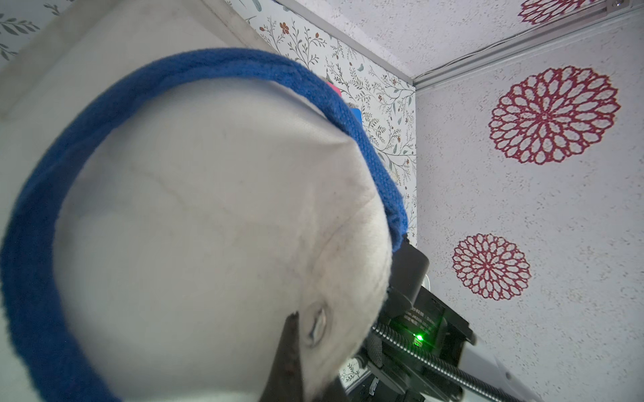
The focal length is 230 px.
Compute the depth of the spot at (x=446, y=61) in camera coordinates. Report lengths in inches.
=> approx. 24.7 in
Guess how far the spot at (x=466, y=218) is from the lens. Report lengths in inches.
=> approx. 26.0 in
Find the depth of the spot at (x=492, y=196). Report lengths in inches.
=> approx. 24.1 in
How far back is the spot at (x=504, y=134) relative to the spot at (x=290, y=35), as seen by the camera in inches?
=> approx. 8.1 in
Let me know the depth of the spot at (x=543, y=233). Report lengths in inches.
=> approx. 21.1 in
